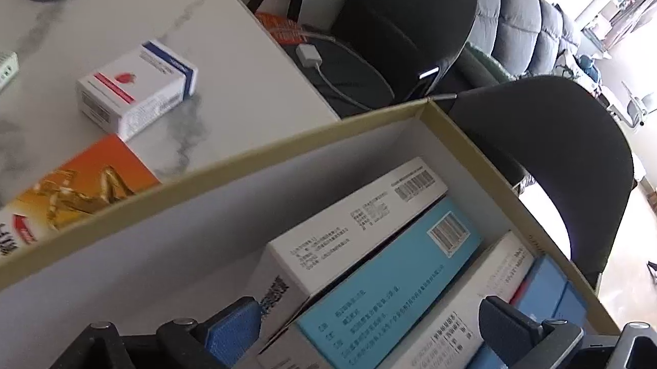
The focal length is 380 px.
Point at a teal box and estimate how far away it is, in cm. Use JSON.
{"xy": [360, 322], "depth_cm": 16.3}
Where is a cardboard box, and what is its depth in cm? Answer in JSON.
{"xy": [128, 93], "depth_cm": 22.0}
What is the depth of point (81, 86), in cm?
20.5
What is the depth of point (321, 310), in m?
0.16
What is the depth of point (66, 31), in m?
0.25
